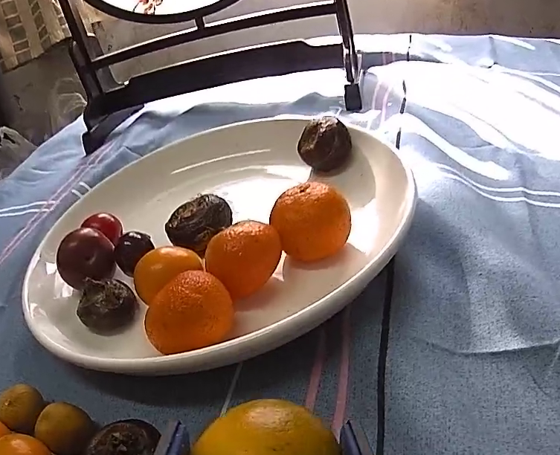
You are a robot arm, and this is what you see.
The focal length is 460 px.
Camera distance of the spot at pixel 302,399?
7.6 in.
Not the pixel distance, the real one: how far is the spot at pixel 480,132 from the spot at pixel 168,257?
11.5 in.
The spot at pixel 168,257 and the spot at pixel 381,97: which one is nearer to the camera?
The spot at pixel 168,257.
Which is farther away in this picture, the spot at pixel 480,132 or the spot at pixel 34,125?
The spot at pixel 34,125.
Can you tell if the spot at pixel 471,59 is more than 10 in away from the camera? Write 1 for yes and 0 for no.
1
How far is the spot at pixel 296,140 located from the spot at pixel 381,97?
6.8 in.
Compute the depth of the spot at pixel 296,140 in camera coordinates.
14.4 in.
How far apart, point to point, are the spot at pixel 302,399 and the spot at pixel 34,125?
65.9 in.
